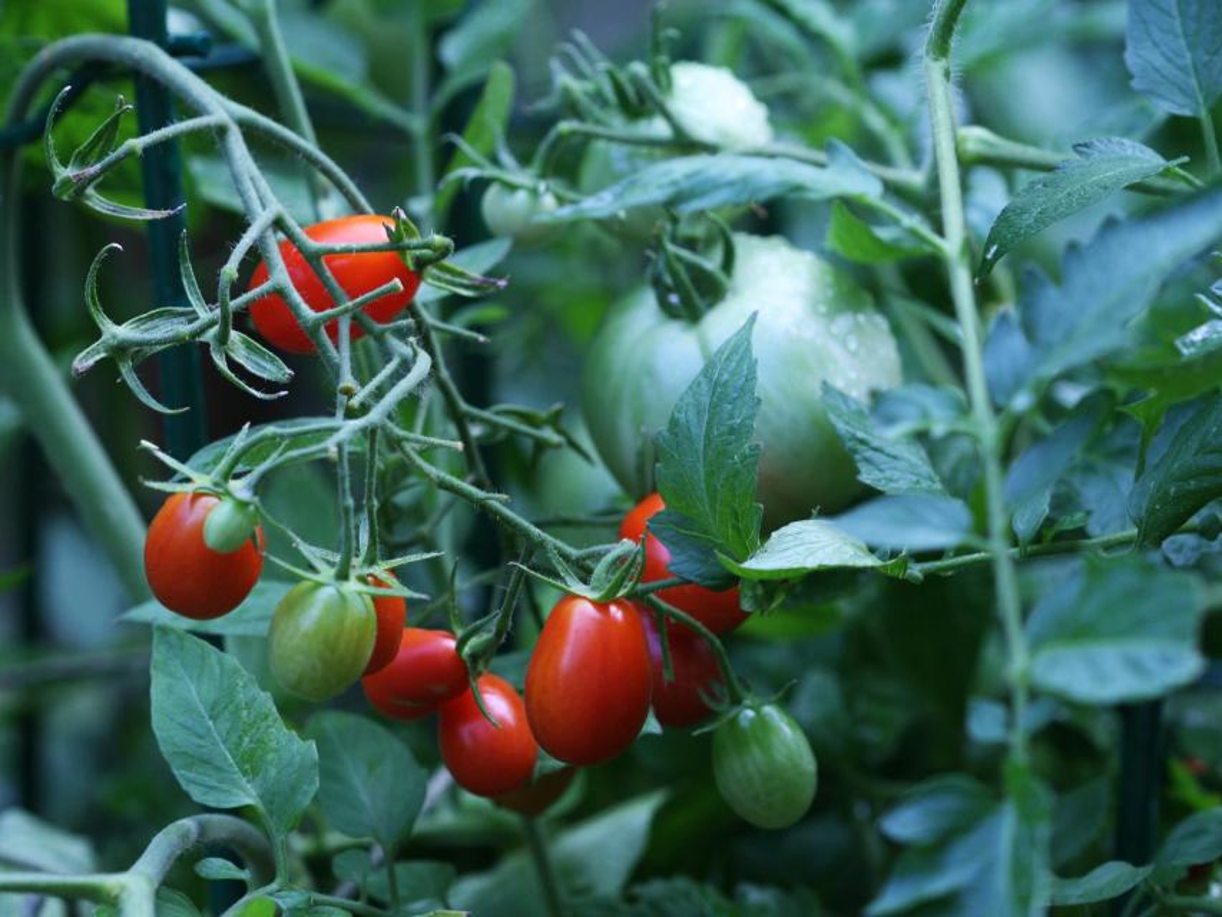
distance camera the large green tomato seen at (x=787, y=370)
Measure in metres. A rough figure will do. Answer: approximately 0.49 m
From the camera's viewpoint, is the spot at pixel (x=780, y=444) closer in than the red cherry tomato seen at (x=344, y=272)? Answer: nope
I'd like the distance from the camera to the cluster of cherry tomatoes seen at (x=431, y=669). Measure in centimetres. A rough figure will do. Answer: approximately 43 cm
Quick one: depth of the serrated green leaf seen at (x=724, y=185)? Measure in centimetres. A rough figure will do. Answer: approximately 44 cm
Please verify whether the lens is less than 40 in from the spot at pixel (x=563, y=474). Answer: yep
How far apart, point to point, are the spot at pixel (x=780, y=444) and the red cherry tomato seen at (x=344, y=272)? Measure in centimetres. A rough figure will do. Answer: approximately 13 cm
